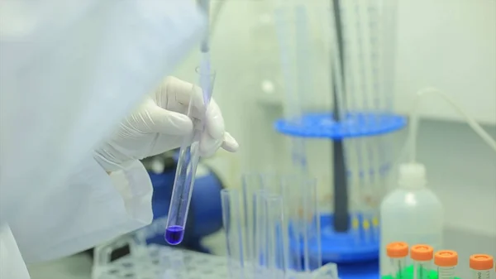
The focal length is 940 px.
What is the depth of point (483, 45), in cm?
128.9
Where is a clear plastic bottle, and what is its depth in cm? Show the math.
Position in the image: (410, 213)
Opposite edges: (385, 275), (421, 164)
Size in pixels = sqrt((421 - 385)^2 + (275 - 164)^2) = 117 px
Actual size: about 14.5 cm
Depth = focal length * actual size / size in pixels = 940 * 14.5 / 117 = 116.5 cm
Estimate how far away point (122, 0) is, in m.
0.754
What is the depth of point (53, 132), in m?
0.768
